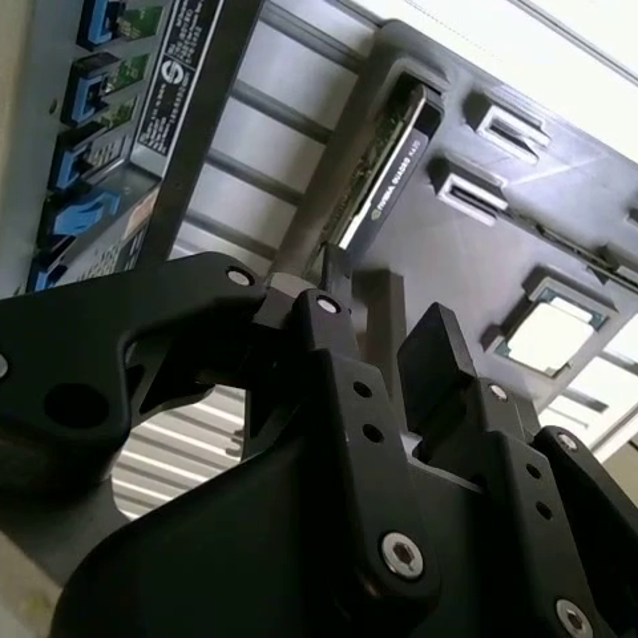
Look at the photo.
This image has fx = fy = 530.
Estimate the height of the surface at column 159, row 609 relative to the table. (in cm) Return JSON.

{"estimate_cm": 26.1}

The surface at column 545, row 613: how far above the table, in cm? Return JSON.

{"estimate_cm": 25.4}

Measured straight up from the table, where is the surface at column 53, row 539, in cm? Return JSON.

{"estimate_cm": 25.3}

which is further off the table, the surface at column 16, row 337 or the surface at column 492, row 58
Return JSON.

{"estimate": "surface at column 16, row 337"}

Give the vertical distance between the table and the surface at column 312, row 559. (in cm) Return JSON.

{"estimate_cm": 25.0}

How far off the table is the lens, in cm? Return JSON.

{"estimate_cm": 28.8}

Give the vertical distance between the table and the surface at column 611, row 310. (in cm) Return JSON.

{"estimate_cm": 1.8}

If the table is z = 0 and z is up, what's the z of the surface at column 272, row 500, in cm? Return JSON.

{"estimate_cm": 24.3}

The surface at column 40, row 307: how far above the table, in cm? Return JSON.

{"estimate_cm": 22.6}

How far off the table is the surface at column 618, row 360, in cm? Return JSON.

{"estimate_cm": 0.0}

